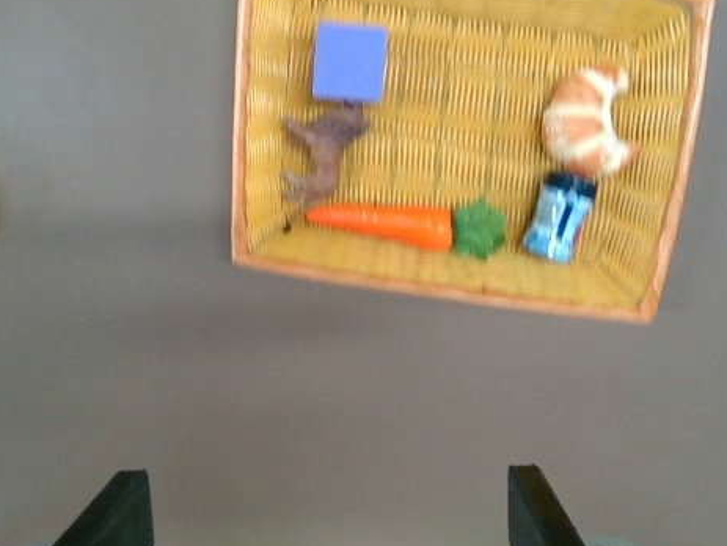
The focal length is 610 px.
What's the range from the camera to the surface at (526, 289)? -> 0.56 meters
From this vantage point, how far off is the surface at (242, 432)? -> 0.65 meters
Tell me the distance between the surface at (639, 520) and the surface at (514, 421). -> 0.18 meters
Give the depth of the surface at (294, 220) relative to the camera. -> 0.59 meters
From where this photo was taken, how far away is the surface at (303, 482)? -> 0.66 meters
Which sits in front relative to the camera, the surface at (639, 520) or the surface at (368, 25)? -> the surface at (368, 25)
What is the distance between the camera and the surface at (514, 421)? -> 0.63 meters
